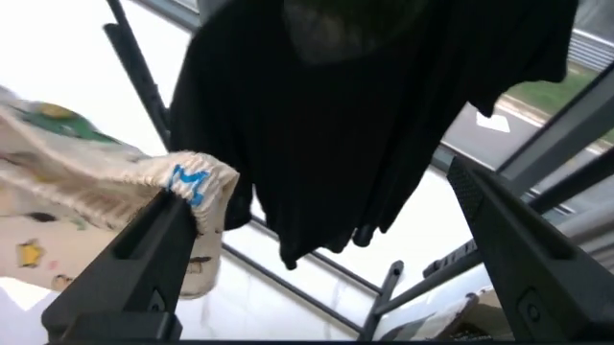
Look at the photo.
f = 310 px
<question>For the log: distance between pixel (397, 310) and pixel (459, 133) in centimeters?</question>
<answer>76.2 centimeters</answer>
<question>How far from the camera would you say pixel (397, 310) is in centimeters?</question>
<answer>100.8 centimeters</answer>
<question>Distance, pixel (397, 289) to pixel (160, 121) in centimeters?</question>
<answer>93.1 centimeters</answer>
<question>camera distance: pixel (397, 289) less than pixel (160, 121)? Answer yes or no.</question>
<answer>no</answer>
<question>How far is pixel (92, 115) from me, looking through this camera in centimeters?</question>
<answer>133.8 centimeters</answer>
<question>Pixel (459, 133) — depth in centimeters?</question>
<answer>129.9 centimeters</answer>
